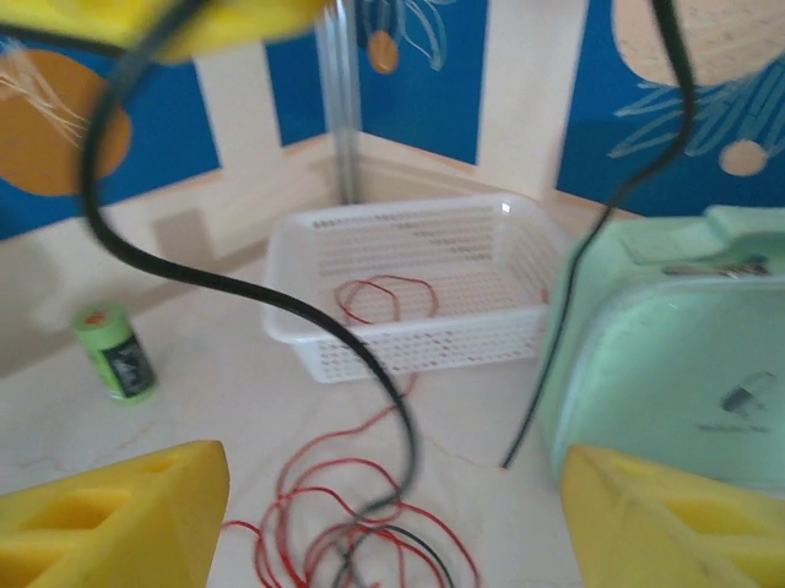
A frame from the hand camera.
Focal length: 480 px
Okay, and how long is the green labelled cylinder @ (102, 327)? Answer in millimeters. A rough figure will do. Answer in JSON.
=> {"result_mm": 112}
depth of the white basket @ (488, 251)
Answer in millimeters. A rough figure will do. Answer in JSON.
=> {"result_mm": 700}
Which one is closer up, the green labelled cylinder @ (102, 327) or the mint-green case @ (669, 373)? Answer in JSON.
=> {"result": "mint-green case"}
